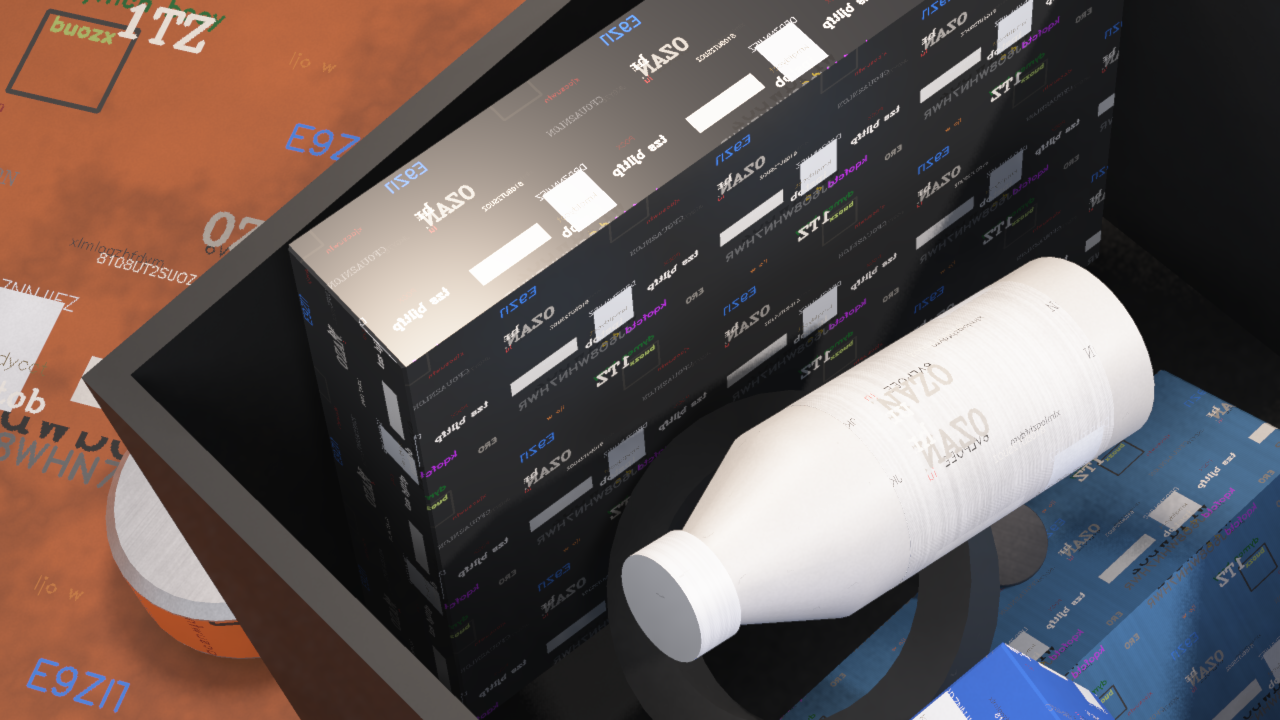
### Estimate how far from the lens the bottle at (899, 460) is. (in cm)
96.1 centimetres from the camera.

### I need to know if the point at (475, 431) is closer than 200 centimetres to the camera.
yes

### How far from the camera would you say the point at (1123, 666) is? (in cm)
I'd say 104.8 centimetres.

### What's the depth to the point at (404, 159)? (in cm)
The depth is 102.0 centimetres.

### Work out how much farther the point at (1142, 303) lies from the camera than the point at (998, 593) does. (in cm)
16.2 centimetres, approximately.

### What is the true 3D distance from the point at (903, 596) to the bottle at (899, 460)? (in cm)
Straight line: 20.9 centimetres.

